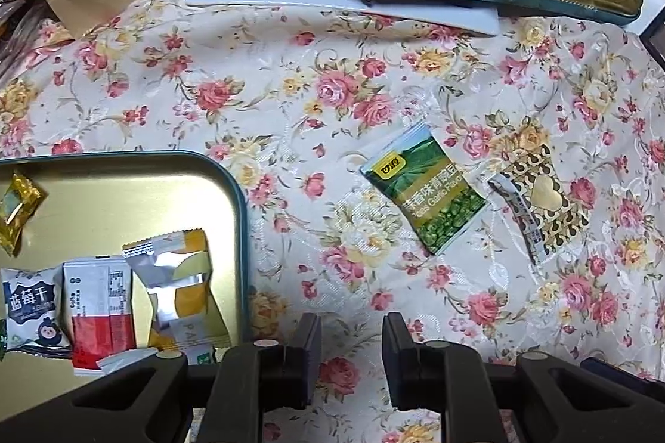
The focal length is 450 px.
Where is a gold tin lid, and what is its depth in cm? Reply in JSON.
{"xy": [70, 188], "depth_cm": 25.2}
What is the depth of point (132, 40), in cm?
24.3
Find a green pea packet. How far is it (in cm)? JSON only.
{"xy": [421, 190], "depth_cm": 27.8}
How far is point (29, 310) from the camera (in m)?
0.22
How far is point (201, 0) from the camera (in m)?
0.27
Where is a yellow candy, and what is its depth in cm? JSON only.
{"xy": [15, 213], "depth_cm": 23.0}
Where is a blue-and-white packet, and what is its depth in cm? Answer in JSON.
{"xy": [33, 308], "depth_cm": 22.1}
